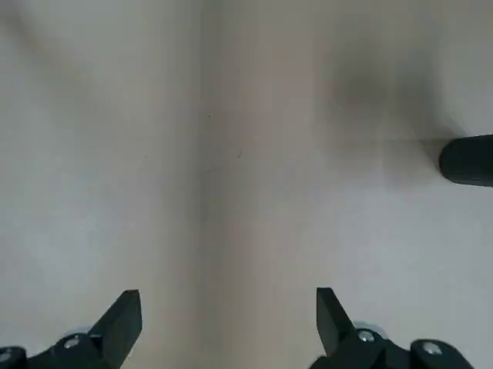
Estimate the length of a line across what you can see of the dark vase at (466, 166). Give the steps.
True span ≈ 8.5 cm
Edge pixels: (466, 137), (466, 184)
Span in the image = 184 − 137 = 47 px
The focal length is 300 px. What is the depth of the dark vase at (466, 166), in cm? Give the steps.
Distance = focal length × true span / span in the image = 300 × 8.5 / 47 = 54.3 cm
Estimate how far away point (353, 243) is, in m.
0.625
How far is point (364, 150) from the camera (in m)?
0.609
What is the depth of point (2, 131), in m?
0.612
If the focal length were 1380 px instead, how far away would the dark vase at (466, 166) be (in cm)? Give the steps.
Distance = focal length × true span / span in the image = 1380 × 8.5 / 47 = 249.6 cm
